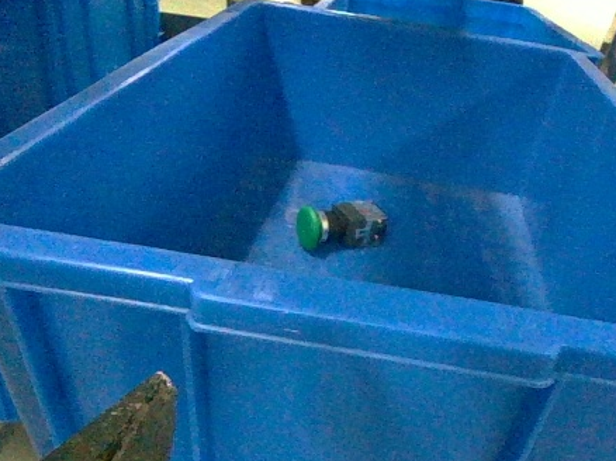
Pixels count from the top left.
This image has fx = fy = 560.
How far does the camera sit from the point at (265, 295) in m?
0.177m.
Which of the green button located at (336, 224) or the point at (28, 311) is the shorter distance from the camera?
The point at (28, 311).
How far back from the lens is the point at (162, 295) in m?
0.184m.
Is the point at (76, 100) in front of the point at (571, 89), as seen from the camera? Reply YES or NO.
YES.
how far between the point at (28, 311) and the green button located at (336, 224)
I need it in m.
0.325m.
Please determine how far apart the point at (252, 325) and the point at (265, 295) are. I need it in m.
0.010m.
